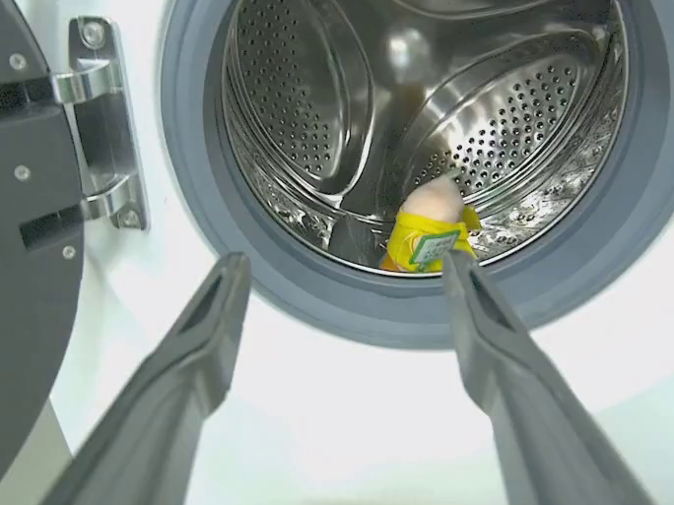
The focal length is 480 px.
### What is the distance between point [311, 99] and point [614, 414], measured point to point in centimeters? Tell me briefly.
Close to 35.9 centimeters.

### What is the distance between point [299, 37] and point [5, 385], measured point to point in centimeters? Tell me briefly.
Close to 31.7 centimeters.

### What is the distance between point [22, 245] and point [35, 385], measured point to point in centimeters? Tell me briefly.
Close to 9.7 centimeters.

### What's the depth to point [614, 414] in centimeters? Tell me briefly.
Depth: 37.6 centimeters.

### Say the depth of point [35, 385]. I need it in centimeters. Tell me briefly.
Estimated at 32.3 centimeters.

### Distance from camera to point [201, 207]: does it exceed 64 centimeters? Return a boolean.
False

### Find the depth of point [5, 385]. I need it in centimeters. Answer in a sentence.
The camera is 30.7 centimeters from point [5, 385].

